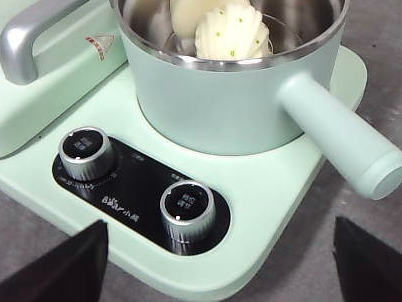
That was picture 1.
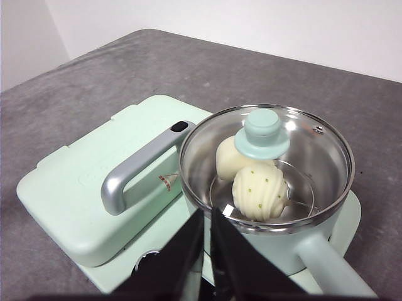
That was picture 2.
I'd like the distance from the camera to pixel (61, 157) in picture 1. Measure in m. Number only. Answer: 0.301
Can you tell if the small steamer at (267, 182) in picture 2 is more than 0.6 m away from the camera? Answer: no
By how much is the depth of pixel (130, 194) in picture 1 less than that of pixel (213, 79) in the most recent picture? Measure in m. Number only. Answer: 0.377
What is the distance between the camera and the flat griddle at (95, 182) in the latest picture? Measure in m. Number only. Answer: 0.335
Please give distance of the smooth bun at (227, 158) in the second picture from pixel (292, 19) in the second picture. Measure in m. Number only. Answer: 0.511
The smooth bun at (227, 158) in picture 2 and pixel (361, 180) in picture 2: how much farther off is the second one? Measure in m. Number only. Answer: 0.114
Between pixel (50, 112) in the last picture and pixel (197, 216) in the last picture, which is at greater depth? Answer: pixel (50, 112) in the last picture
